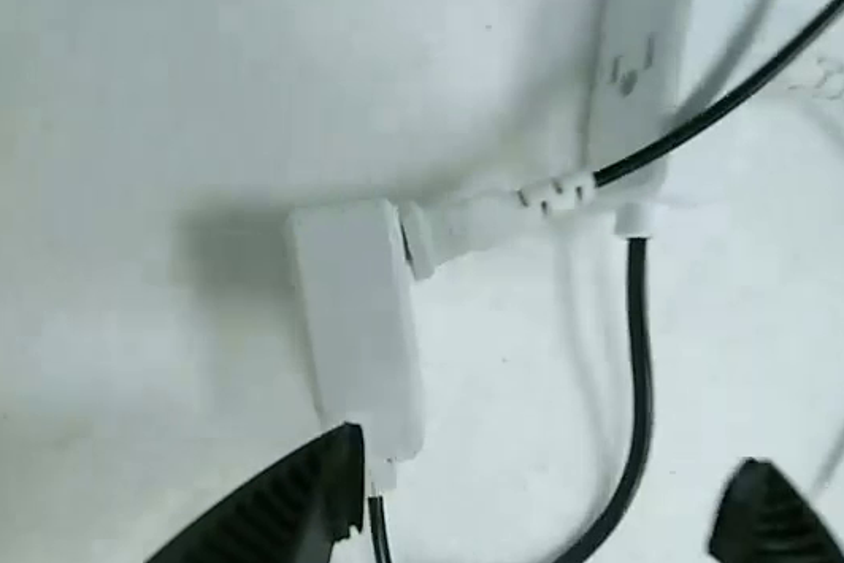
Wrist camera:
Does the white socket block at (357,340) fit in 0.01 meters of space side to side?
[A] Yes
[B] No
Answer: [B]
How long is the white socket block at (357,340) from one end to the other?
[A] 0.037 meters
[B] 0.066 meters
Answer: [B]
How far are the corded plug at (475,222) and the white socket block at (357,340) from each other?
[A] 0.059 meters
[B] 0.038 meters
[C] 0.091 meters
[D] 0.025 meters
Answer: [B]
